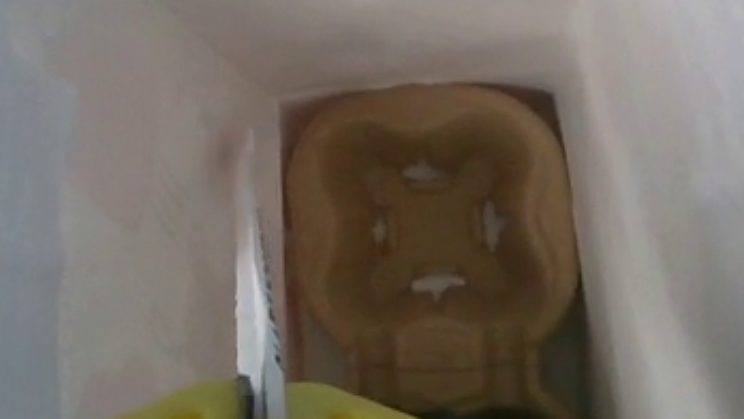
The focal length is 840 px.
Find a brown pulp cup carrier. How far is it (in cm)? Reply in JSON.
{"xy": [426, 223], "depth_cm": 36.0}
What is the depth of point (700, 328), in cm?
15.5
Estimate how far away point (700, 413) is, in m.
0.17
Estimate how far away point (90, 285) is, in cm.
18.9
